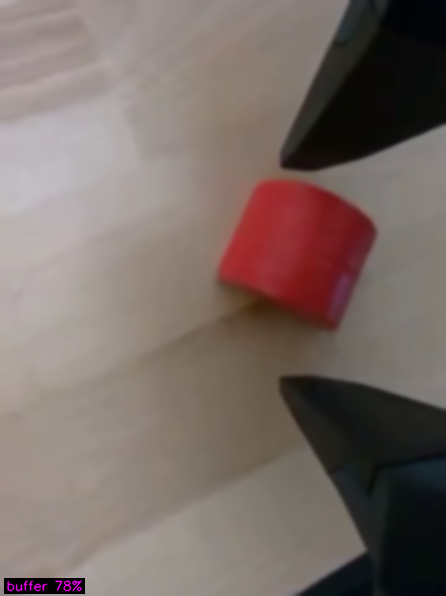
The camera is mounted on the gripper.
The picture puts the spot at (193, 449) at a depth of 11cm.
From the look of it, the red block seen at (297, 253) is 10cm from the camera.
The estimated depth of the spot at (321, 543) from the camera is 12cm.
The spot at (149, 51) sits 11cm from the camera.
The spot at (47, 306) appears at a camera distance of 10cm.
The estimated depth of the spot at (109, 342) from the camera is 11cm.
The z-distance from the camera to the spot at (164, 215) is 11cm.
